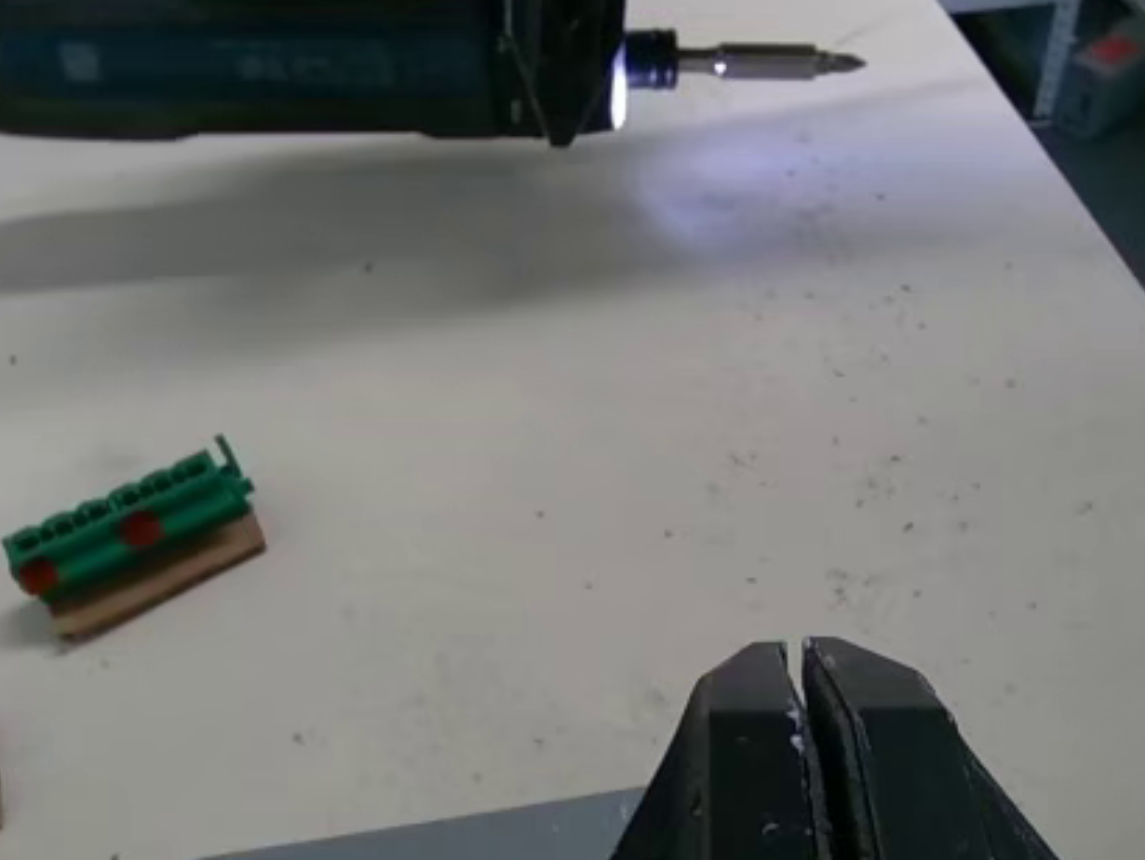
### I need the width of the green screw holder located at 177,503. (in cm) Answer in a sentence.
The width across the green screw holder located at 177,503 works out to 1.5 cm.

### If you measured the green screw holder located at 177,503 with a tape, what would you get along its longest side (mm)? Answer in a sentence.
Physically, the green screw holder located at 177,503 is about 48 mm in length.

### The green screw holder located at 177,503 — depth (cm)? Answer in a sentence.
The green screw holder located at 177,503 appears at a camera distance of 22.6 cm.

